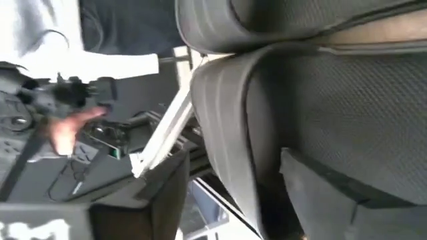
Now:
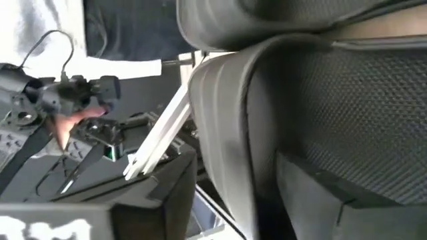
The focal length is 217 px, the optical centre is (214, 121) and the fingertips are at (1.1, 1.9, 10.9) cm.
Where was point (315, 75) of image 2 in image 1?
[309, 77]
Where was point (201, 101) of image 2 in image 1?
[205, 105]
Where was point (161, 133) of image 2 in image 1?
[166, 131]
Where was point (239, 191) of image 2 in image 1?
[243, 184]
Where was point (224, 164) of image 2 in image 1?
[228, 160]
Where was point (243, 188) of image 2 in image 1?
[246, 181]
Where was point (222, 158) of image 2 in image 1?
[226, 155]
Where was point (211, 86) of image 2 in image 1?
[212, 91]
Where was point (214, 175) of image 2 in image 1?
[219, 171]
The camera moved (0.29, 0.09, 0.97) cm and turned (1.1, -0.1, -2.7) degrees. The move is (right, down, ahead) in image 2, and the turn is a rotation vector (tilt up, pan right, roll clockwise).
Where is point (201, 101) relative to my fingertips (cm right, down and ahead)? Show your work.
Same point in image 1: (205, 105)
Lens distortion: small
With the camera's turn undone = (205, 105) rotated by (-1.1, 0.1, 2.7) degrees = (206, 109)
Parallax in y = 109 - 101 = 8 px, too small to triangulate
Depth ≈ 12.5 cm
Right of the camera = (x - centre x) * depth / focal length = (201 - 214) * 12.5 / 217 = -0.7 cm
Down from the camera = (y - centre y) * depth / focal length = (101 - 121) * 12.5 / 217 = -1.2 cm
Offset = (right, down, depth) - fingertips = (-0.7, -1.2, 12.5) - (1.1, 1.9, 10.9) = (-1.8, -3.1, 1.6) cm
Would closing now pinch that exact spot? no
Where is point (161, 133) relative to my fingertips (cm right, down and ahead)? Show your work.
Same point in image 1: (166, 131)
Lens distortion: small
With the camera's turn undone = (166, 131) rotated by (-1.1, 0.1, 2.7) degrees = (166, 133)
Parallax in x = 166 - 161 = 5 px, too small to triangulate
Depth ≈ 22.6 cm
Right of the camera = (x - centre x) * depth / focal length = (161 - 214) * 22.6 / 217 = -5.5 cm
Down from the camera = (y - centre y) * depth / focal length = (133 - 121) * 22.6 / 217 = 1.2 cm
Offset = (right, down, depth) - fingertips = (-5.5, 1.2, 22.6) - (1.1, 1.9, 10.9) = (-6.6, -0.7, 11.7) cm
Would closing now pinch that exact spot? no
